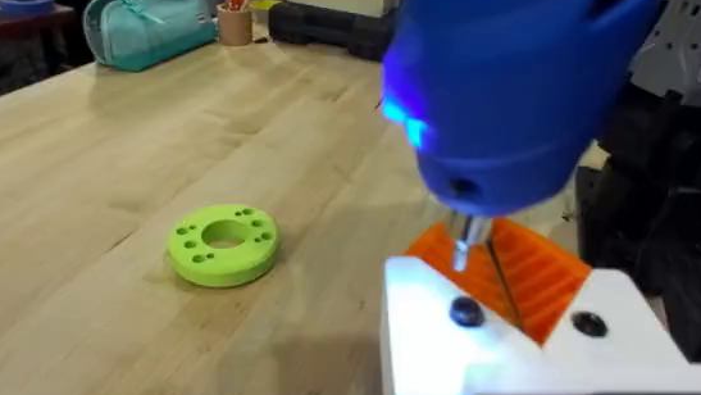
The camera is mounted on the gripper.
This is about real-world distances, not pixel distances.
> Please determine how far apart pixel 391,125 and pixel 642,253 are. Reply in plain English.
The segment joining pixel 391,125 and pixel 642,253 has a length of 13.1 in.
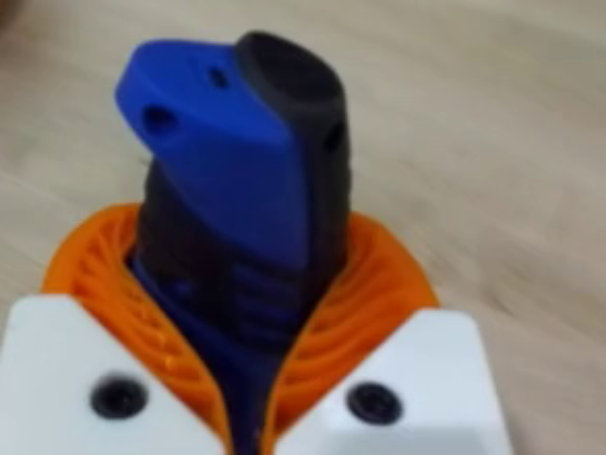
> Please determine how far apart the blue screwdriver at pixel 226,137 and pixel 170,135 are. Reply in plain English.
The segment joining the blue screwdriver at pixel 226,137 and pixel 170,135 has a length of 0.5 in.
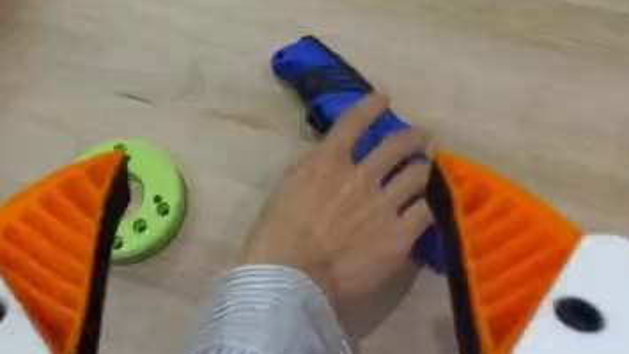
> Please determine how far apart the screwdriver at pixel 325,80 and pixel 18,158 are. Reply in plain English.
The segment joining the screwdriver at pixel 325,80 and pixel 18,158 has a length of 10.0 in.
